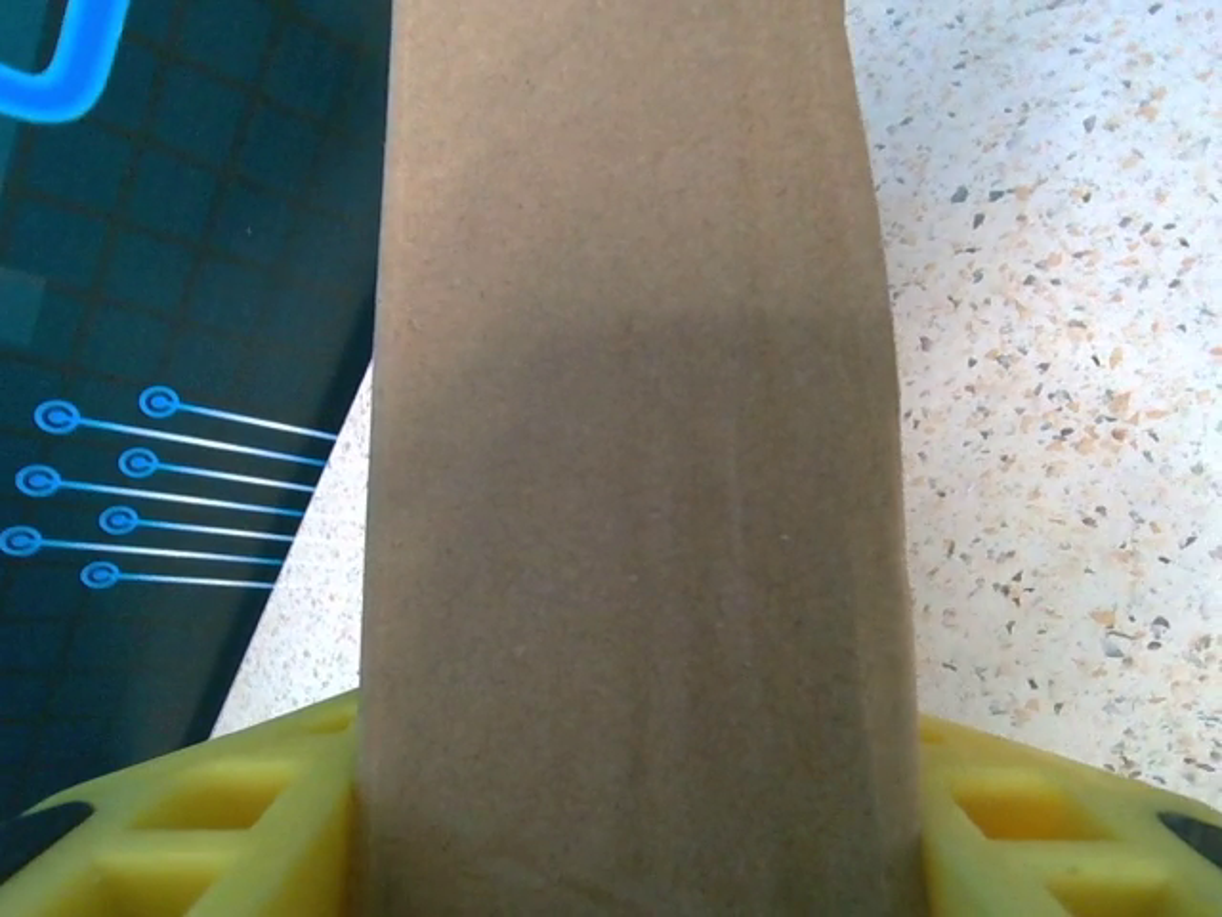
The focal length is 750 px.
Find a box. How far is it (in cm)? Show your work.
Pixel: (621, 440)
Edge pixels: (373, 458), (900, 458)
Apparent span = 900 - 373 = 527 px
Real span ≈ 5.0 cm
Distance from the camera = focal length · real span / apparent span = 750 · 5.0 / 527 = 7.1 cm
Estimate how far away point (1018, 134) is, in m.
0.18
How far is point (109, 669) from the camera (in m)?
0.44
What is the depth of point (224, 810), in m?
0.07
